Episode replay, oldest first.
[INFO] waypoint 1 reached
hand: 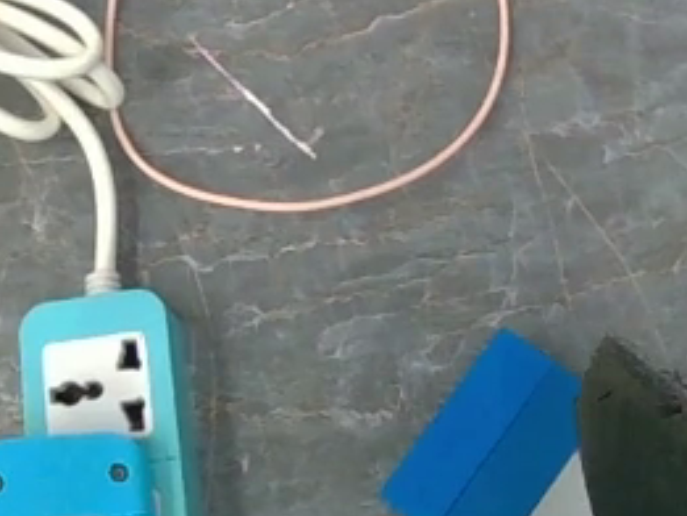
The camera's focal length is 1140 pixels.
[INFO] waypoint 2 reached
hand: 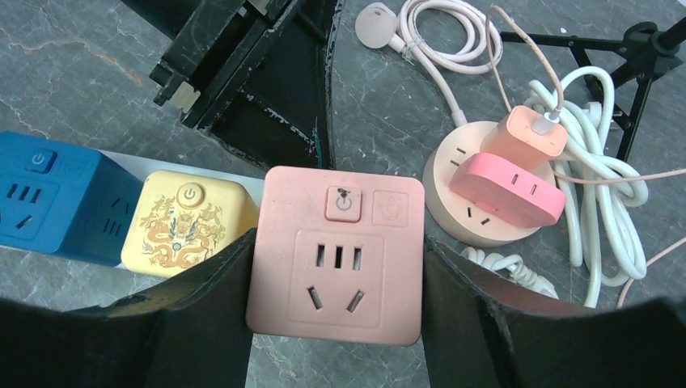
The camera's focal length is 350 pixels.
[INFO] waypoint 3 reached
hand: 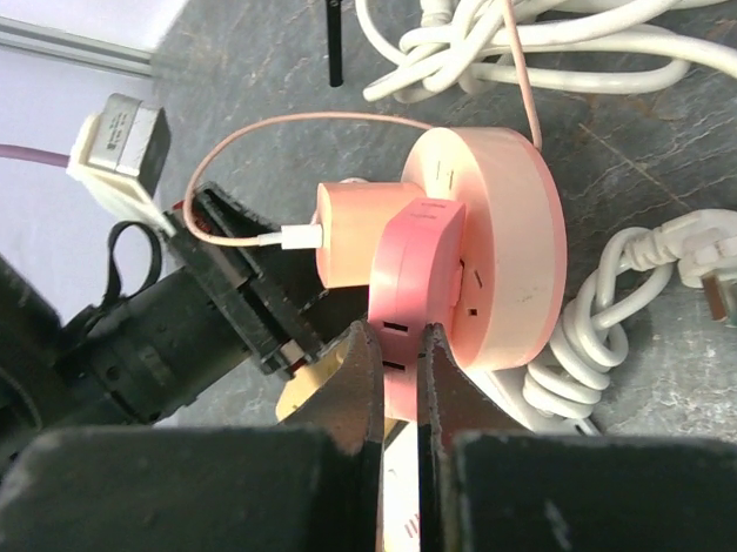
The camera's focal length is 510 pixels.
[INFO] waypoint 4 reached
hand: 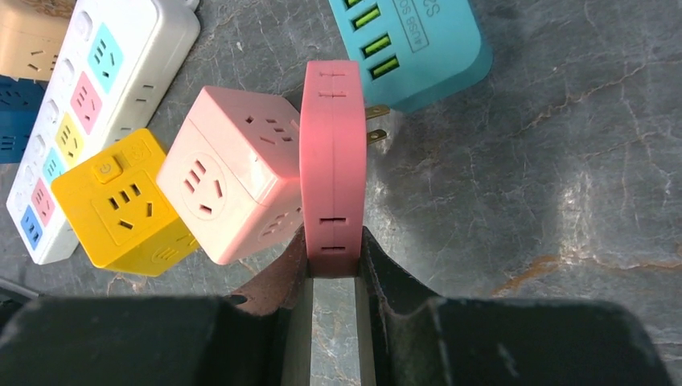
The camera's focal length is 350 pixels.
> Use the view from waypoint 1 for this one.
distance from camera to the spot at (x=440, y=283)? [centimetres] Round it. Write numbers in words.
thirty-nine centimetres
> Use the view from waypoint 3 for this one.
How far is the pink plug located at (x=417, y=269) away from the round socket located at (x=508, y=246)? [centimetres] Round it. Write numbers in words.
four centimetres
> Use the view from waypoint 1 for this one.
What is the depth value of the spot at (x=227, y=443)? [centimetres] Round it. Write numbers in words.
thirty-eight centimetres
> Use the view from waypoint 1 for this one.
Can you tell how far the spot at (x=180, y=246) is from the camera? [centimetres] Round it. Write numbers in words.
forty centimetres
